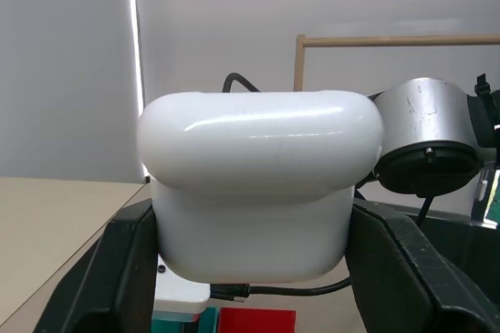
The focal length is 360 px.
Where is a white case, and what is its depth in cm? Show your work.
Position in the image: (255, 190)
Endpoints: (151, 188), (353, 186)
Size in pixels = √((353 - 151)² + (188 - 186)²) = 202 px
Physical size ≈ 4.6 cm
Depth = focal length × physical size / size in pixels = 360 × 4.6 / 202 = 8.2 cm
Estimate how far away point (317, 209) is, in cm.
8.5
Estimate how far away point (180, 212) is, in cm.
8.7
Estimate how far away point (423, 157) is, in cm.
23.2
